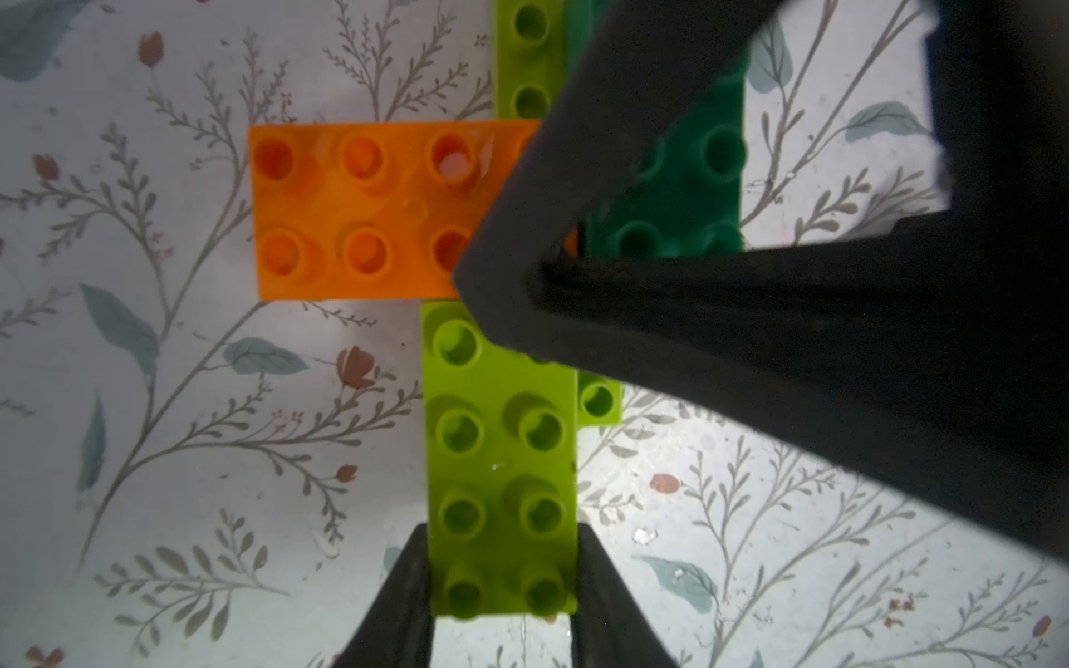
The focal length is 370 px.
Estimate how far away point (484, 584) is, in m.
0.07
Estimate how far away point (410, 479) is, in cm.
11.2
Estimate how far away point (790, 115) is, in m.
0.11
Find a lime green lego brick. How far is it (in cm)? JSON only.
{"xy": [503, 402], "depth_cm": 7.4}
